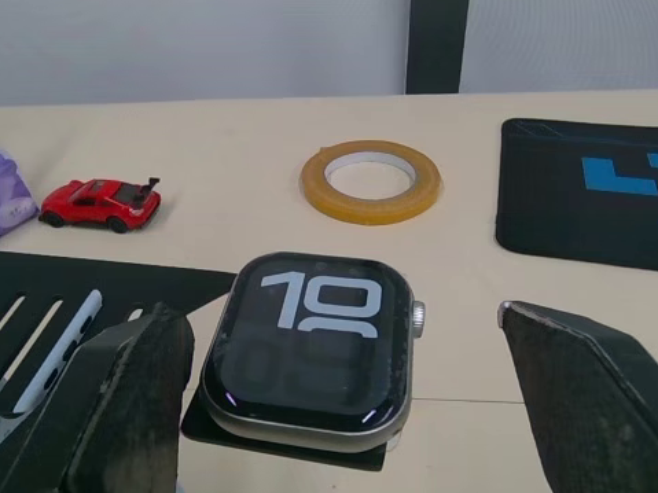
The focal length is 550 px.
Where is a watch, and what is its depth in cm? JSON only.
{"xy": [308, 360], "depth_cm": 9.3}
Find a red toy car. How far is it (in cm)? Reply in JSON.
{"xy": [122, 206], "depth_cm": 42.1}
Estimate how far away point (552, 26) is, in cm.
66.7
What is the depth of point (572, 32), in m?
0.667
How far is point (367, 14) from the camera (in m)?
0.690
